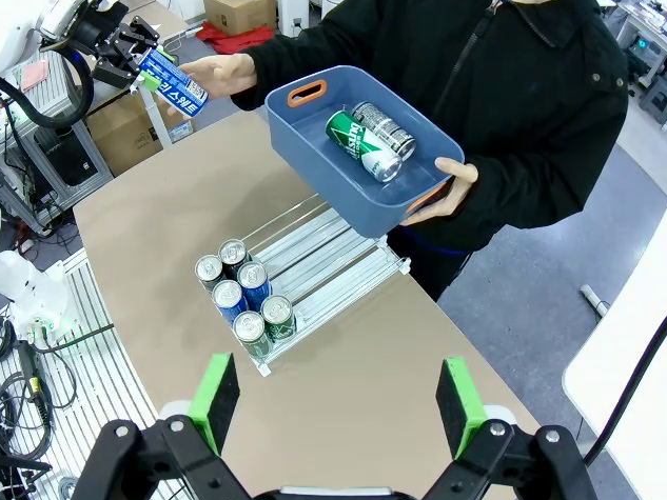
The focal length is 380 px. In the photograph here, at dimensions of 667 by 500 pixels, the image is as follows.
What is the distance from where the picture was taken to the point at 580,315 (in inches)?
68.55

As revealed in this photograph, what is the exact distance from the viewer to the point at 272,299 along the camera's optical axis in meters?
0.624

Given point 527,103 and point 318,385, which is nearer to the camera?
point 527,103

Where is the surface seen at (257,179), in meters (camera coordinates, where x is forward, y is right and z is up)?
(0.926, -0.189, 0.177)

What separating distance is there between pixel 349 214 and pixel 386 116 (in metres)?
0.186

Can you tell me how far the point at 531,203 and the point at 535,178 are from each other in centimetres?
4.5

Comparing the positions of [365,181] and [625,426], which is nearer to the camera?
[365,181]

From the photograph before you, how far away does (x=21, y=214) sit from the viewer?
5.097 feet

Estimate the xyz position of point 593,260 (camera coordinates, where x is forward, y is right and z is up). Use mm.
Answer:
(1899, 1558, -51)

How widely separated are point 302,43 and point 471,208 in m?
0.436

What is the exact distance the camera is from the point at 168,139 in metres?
1.839

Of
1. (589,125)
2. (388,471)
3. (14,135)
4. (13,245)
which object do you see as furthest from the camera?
(13,245)

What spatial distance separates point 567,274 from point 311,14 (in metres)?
2.872

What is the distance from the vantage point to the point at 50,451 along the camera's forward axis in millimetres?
678

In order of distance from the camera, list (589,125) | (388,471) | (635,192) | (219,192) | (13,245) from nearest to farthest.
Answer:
(589,125)
(388,471)
(219,192)
(13,245)
(635,192)

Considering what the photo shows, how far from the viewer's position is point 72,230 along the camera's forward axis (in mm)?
1810

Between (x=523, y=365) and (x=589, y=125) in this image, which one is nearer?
(x=589, y=125)

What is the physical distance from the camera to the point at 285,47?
25.00 inches

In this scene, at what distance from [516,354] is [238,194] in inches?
58.84

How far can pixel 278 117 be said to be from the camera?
54.0 centimetres

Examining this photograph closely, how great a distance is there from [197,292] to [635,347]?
3.557ft

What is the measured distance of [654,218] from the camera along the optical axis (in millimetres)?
2083

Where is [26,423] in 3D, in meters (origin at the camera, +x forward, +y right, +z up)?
(0.697, -0.826, -0.461)
